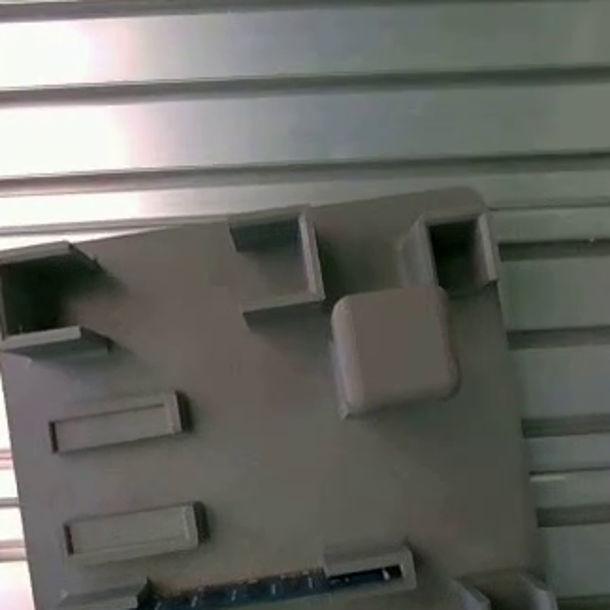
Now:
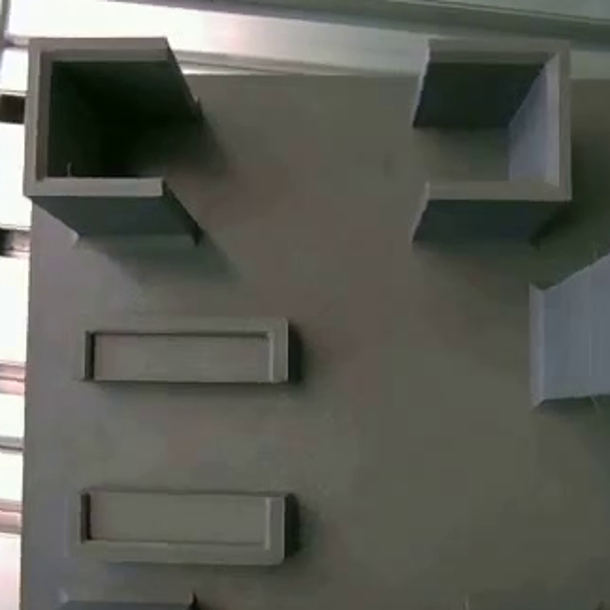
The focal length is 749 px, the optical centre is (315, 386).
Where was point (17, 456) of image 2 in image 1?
[15, 509]
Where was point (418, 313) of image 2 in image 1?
[260, 371]
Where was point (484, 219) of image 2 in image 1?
[284, 312]
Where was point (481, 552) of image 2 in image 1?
[326, 517]
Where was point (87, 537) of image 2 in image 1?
[72, 553]
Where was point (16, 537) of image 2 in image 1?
[23, 562]
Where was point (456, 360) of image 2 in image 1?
[289, 397]
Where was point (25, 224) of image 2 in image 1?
out of view
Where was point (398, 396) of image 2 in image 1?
[256, 427]
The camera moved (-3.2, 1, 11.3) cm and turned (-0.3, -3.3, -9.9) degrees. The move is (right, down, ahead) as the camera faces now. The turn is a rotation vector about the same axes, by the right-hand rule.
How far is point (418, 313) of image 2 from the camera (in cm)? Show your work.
Match in image 1: (260, 371)
Lens distortion: small
Corrected for the turn = (260, 371) rotated by (0.3, 3.3, 9.9) degrees = (307, 362)
Disparity in x = 307 - 418 = -111 px
Pixels from centre = 307 - 315 = -8 px
Depth = (focal length * move right - pixels from centre * move ahead) / disparity = (749 * (-3.2) - (-8) * 11.3) / (-111) = (-2396.8 - (-90.4)) / (-111) = -2306.4 / (-111) = 20.8 cm
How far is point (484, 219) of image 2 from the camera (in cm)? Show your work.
Match in image 1: (284, 312)
Lens distortion: small
Corrected for the turn = (284, 312) rotated by (0.3, 3.3, 9.9) degrees = (340, 308)
Disparity in x = 340 - 484 = -144 px
Pixels from centre = 340 - 315 = 25 px
Depth = (focal length * move right - pixels from centre * move ahead) / disparity = (749 * (-3.2) - 25 * 11.3) / (-144) = (-2396.8 - 282.5) / (-144) = -2679.3 / (-144) = 18.6 cm
